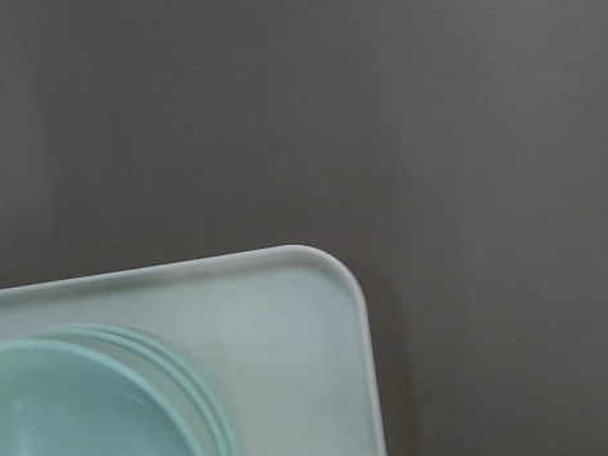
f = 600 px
> How much is the distance from the spot at pixel (x=234, y=100) to the spot at pixel (x=130, y=14)?
[A] 0.050 m [B] 0.071 m
B
> Kindly provide the distance between the spot at pixel (x=272, y=89) and the spot at pixel (x=483, y=289).
[A] 0.268 m [B] 0.074 m [C] 0.141 m
C
> Can you tell me which is farther away, the spot at pixel (x=21, y=271) or the spot at pixel (x=29, y=421)?
[A] the spot at pixel (x=21, y=271) [B] the spot at pixel (x=29, y=421)
A
> Does the spot at pixel (x=234, y=100) sit beyond the 0.67 m mark from the camera?
[A] No [B] Yes
A
> Distance of the spot at pixel (x=483, y=289) from the lens?
[A] 0.094 m [B] 0.162 m [C] 0.279 m
C
> Quick one: depth of the spot at pixel (x=30, y=439)?
[A] 0.287 m [B] 0.079 m [C] 0.150 m
A
